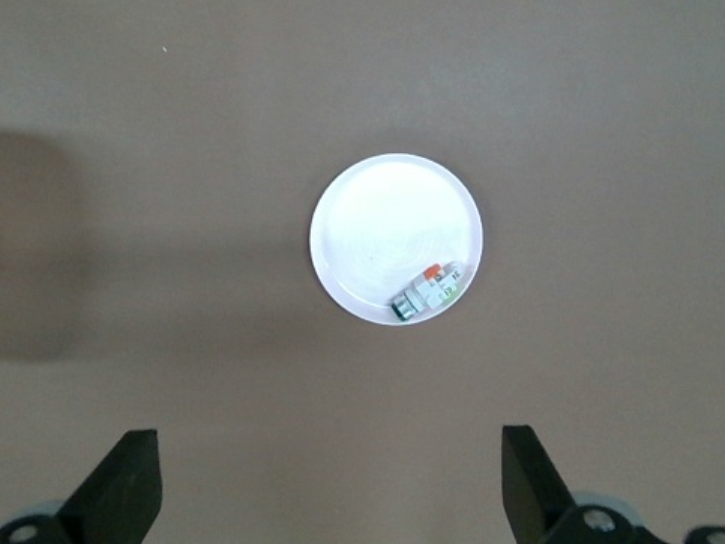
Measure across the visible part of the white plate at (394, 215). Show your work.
Real span ≈ 18.4 cm
Edges: (311, 239), (482, 239)
Apparent span = 482 − 311 = 171 px
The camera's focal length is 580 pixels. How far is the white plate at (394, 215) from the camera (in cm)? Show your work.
Depth = focal length × real span / apparent span = 580 × 18.4 / 171 = 62.4 cm
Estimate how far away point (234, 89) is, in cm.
61.7
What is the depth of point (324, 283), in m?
0.624
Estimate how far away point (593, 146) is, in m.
0.627
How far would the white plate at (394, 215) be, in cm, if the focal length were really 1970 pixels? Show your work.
Depth = focal length × real span / apparent span = 1970 × 18.4 / 171 = 212.0 cm
